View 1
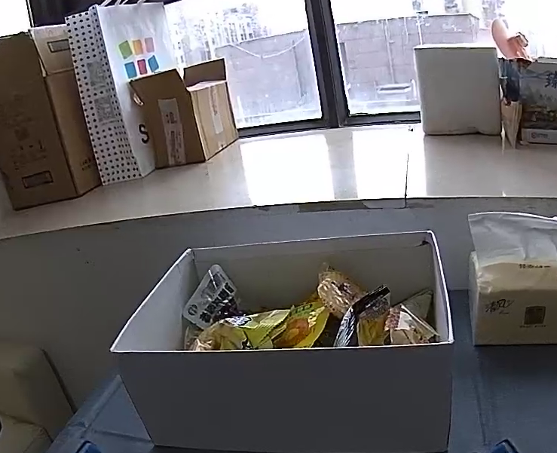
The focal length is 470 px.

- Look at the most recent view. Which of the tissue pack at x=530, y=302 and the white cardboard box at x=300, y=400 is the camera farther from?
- The tissue pack
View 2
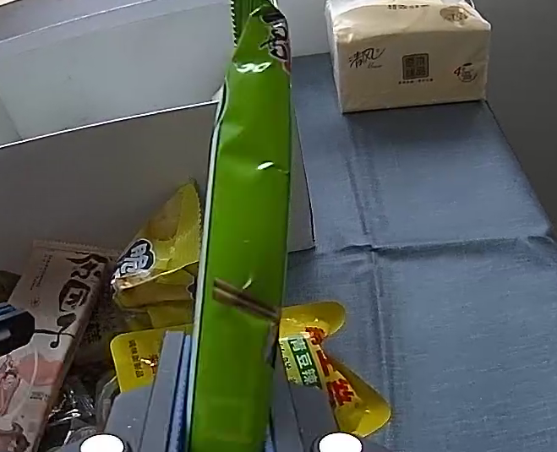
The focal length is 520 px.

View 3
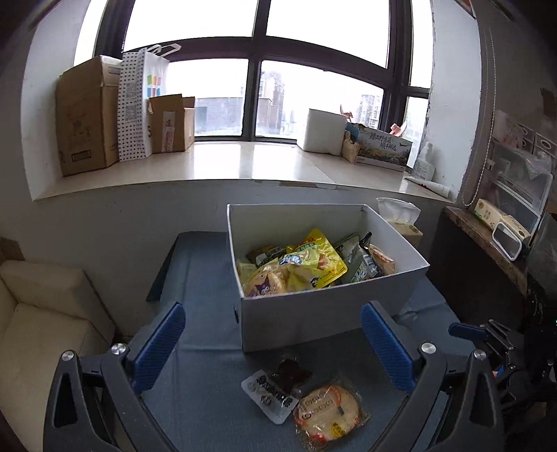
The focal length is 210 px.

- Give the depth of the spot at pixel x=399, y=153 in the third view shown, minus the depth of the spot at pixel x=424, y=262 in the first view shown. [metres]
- 0.272 meters
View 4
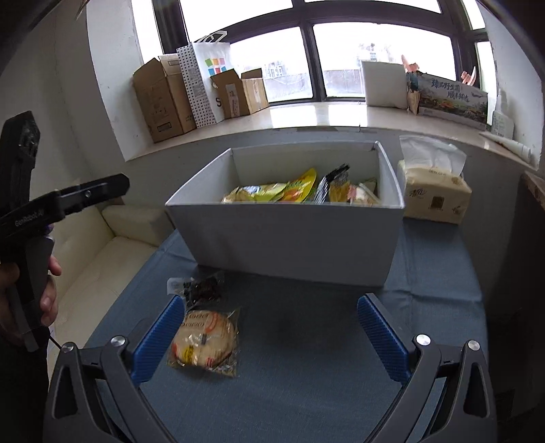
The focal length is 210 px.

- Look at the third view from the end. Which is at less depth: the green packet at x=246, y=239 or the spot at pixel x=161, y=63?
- The green packet at x=246, y=239
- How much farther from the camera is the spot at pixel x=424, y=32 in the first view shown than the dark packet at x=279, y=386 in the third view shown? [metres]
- 0.787 meters
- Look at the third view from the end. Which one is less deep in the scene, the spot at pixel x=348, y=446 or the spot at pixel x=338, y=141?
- The spot at pixel x=348, y=446
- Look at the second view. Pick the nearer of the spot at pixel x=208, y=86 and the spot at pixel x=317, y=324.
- The spot at pixel x=317, y=324
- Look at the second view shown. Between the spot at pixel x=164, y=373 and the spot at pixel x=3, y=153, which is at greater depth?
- The spot at pixel x=3, y=153
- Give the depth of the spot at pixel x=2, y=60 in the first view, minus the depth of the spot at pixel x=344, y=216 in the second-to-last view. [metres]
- 0.427 meters
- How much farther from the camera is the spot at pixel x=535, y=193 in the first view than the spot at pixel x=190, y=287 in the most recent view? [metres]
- 0.245 meters
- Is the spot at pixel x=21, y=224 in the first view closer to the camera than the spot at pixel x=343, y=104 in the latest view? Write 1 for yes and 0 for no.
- 0
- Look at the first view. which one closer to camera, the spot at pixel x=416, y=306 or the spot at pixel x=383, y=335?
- The spot at pixel x=383, y=335
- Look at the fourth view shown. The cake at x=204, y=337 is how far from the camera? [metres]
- Around 0.211 meters
